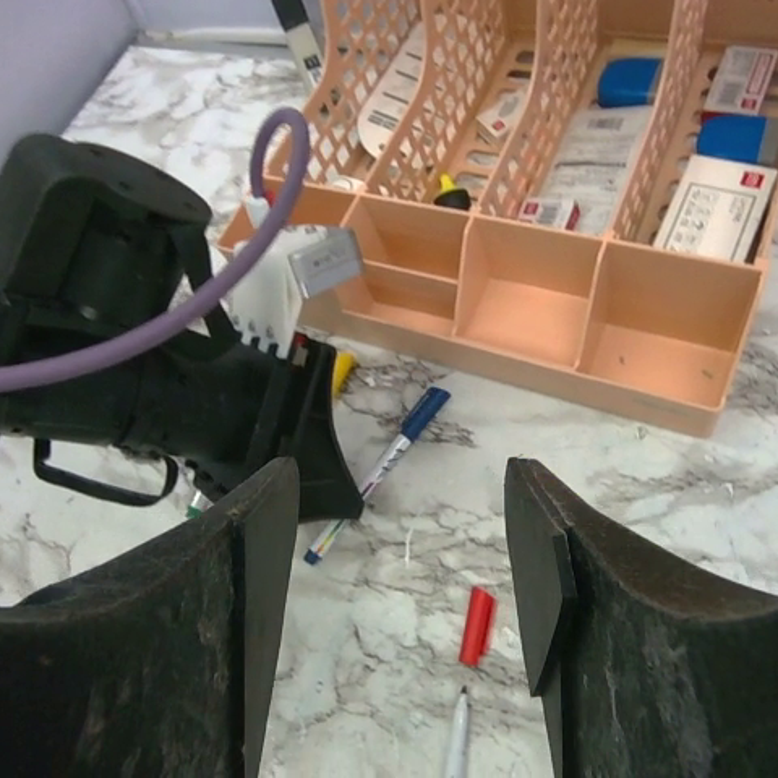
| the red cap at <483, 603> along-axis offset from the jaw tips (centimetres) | 5.6 |
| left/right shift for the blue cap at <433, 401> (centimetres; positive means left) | -1.1 |
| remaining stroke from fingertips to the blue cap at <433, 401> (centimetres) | 18.2 |
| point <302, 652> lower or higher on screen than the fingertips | lower |
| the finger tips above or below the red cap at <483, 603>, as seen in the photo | above |
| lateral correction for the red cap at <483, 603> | right |
